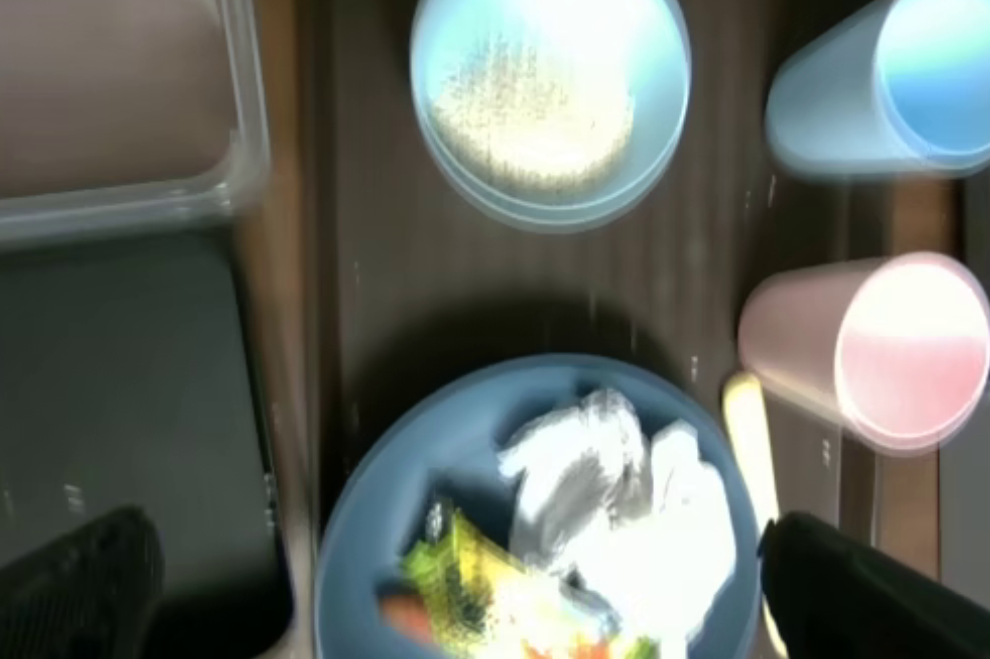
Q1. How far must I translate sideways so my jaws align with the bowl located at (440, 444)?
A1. left 0.9 cm

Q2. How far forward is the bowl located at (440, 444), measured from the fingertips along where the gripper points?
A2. about 17.3 cm

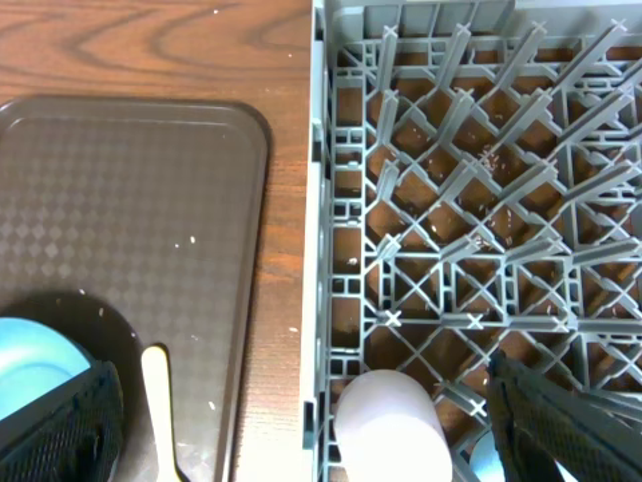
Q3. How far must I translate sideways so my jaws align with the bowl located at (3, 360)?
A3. left 26.8 cm

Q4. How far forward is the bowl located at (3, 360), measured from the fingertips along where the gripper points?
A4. about 23.6 cm

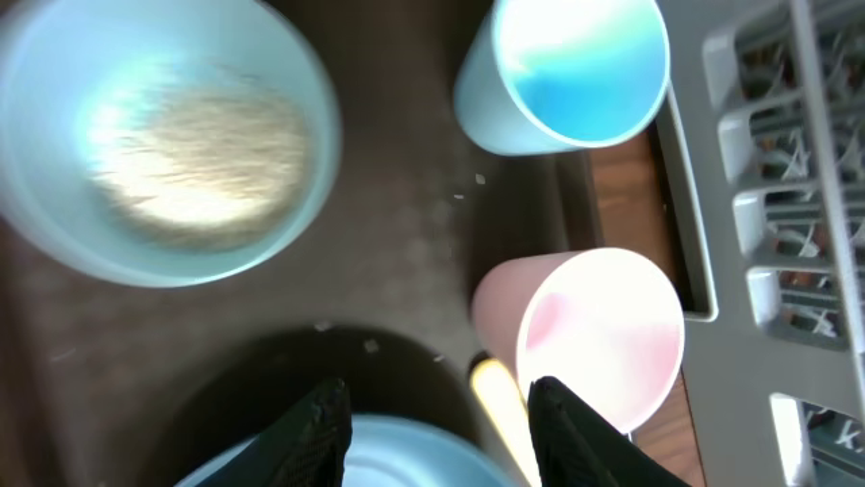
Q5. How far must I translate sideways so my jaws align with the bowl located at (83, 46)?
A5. left 14.0 cm

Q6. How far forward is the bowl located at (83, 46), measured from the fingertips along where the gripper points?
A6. about 11.9 cm

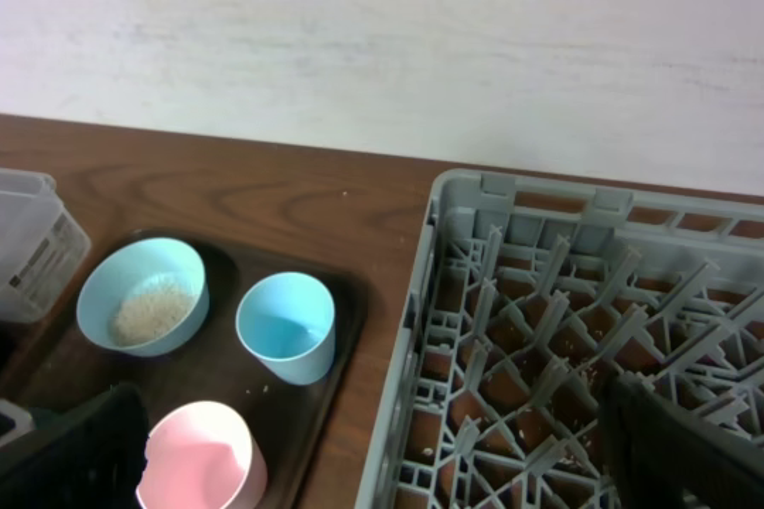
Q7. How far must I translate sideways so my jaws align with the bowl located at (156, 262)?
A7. left 21.5 cm

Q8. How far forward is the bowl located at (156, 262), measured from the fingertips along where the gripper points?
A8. about 34.9 cm

